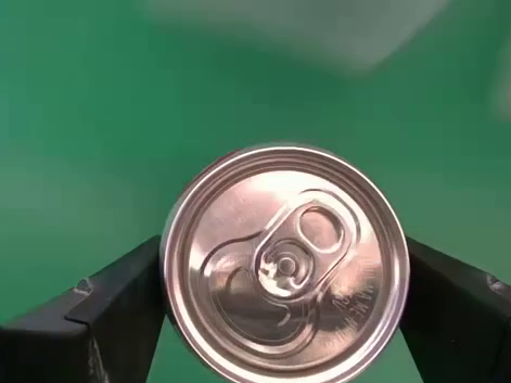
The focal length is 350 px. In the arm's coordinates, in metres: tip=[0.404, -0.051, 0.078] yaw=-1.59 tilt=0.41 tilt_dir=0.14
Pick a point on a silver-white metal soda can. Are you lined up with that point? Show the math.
Silver-white metal soda can: at (284, 266)
Spot straight below the gripper: (284, 254)
Offset right in the image ≈ -0.001 m
Offset up in the image ≈ 0.002 m
Image right, in the arm's axes = (cos(yaw), sin(yaw)) = (cos(-1.59), sin(-1.59)) = (-0.019, -1.000)
Image up, in the arm's axes = (-sin(yaw), cos(yaw)) = (1.000, -0.019)
Move = offset right × image right + offset up × image up = -0.001 × (-0.019, -1.000) + 0.002 × (1.000, -0.019) = (0.002, 0.001) m
Goal = tip + move = (0.404, -0.051) + (0.002, 0.001) = (0.406, -0.050) m
Distance to move = √(0.002² + 0.001²) = 0.002 m
Lined up (within 0.02 m)? 0.002 < 0.02, so yes
